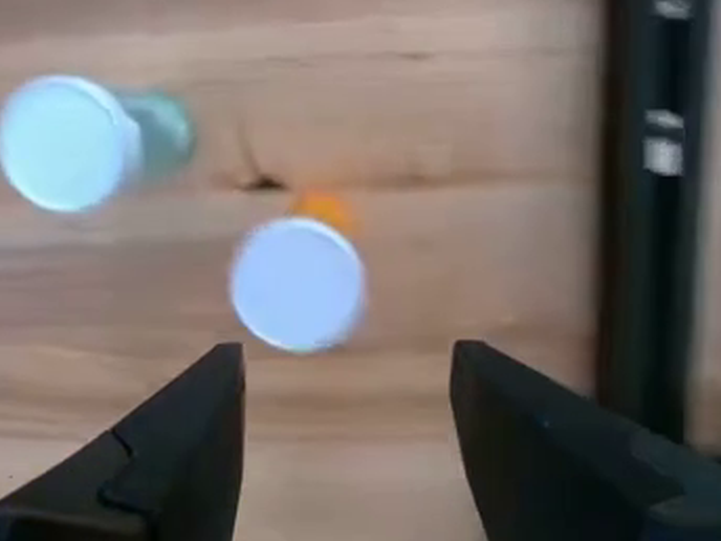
| fingertips to the white cap @ column 296, row 275 along approach axis | 0.9 inches |
| the white cap @ column 296, row 275 in-plane gripper correction | 0.4 inches to the left / 0.2 inches up |
